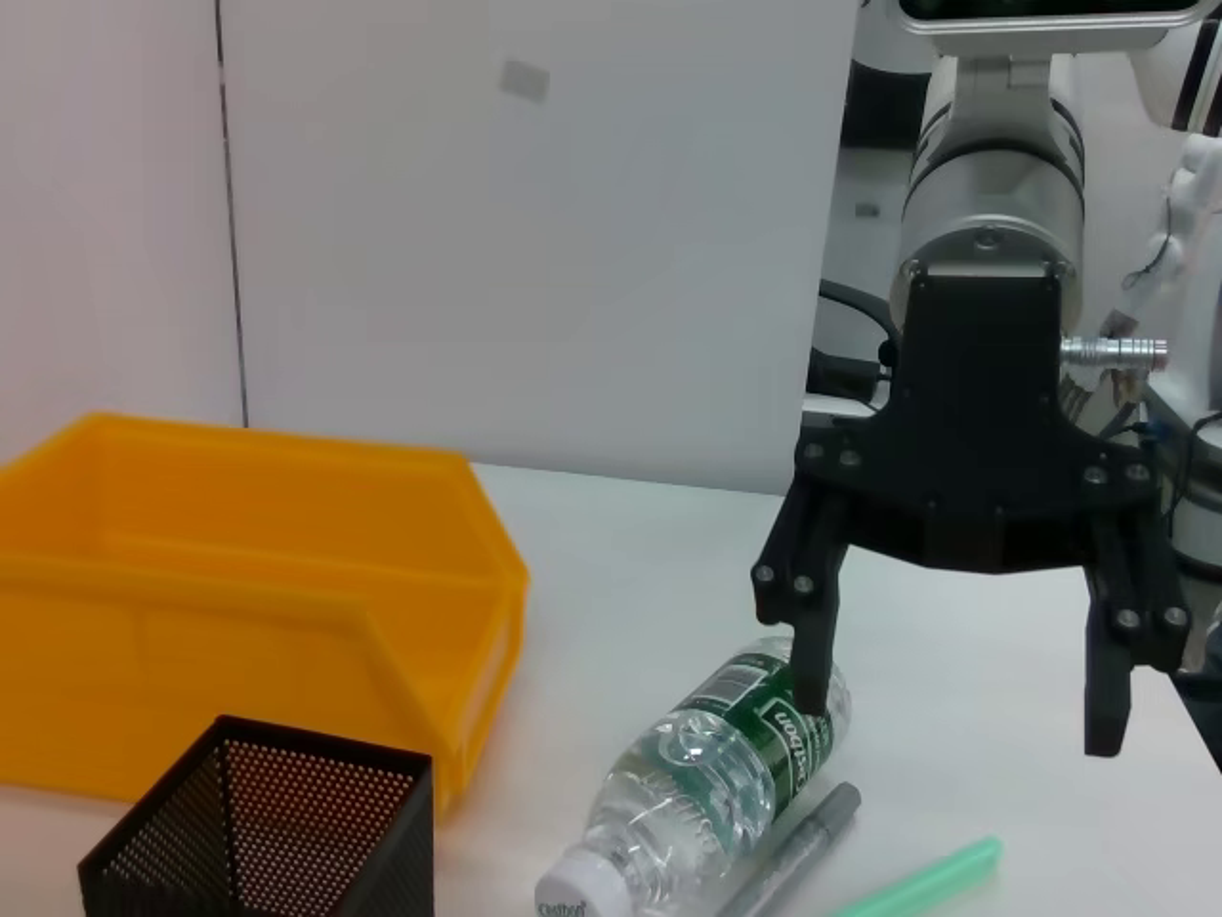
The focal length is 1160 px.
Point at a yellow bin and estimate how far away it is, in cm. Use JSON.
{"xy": [214, 583], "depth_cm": 41.9}
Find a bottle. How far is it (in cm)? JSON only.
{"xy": [690, 801], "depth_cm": 43.5}
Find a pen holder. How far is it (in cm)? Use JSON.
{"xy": [273, 820], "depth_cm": 37.6}
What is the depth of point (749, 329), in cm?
78.3
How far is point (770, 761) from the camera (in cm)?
45.9
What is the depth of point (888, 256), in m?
2.493
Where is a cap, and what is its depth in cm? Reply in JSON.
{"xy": [583, 887], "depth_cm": 39.6}
